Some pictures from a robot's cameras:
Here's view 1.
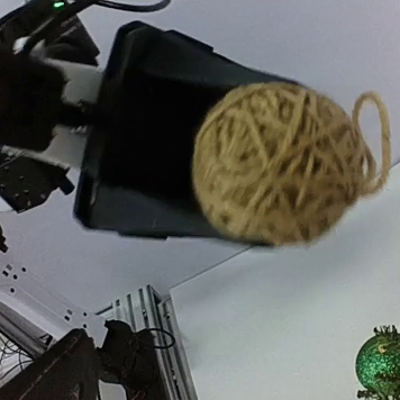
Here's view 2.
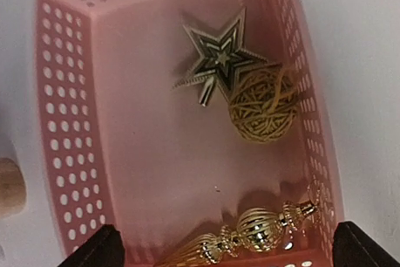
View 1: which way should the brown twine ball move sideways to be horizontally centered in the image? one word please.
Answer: left
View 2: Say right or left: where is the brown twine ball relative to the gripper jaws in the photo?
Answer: right
